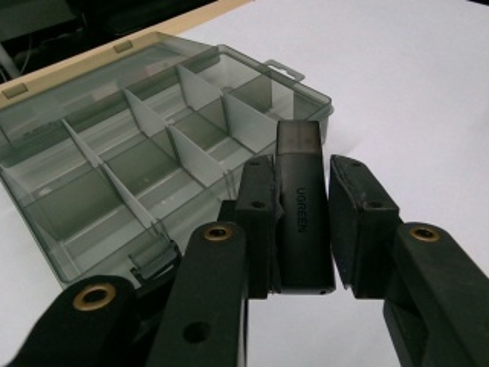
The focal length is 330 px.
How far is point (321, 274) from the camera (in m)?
0.085
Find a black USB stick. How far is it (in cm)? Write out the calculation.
Position in the image: (304, 262)
Edges: (283, 209), (325, 205)
Apparent span = sqrt((325 - 283)^2 + (209 - 205)^2) = 42 px
True span: about 1.2 cm
Distance from the camera = focal length * true span / apparent span = 330 * 1.2 / 42 = 9.4 cm
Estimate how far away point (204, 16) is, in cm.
47.6
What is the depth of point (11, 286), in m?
0.195
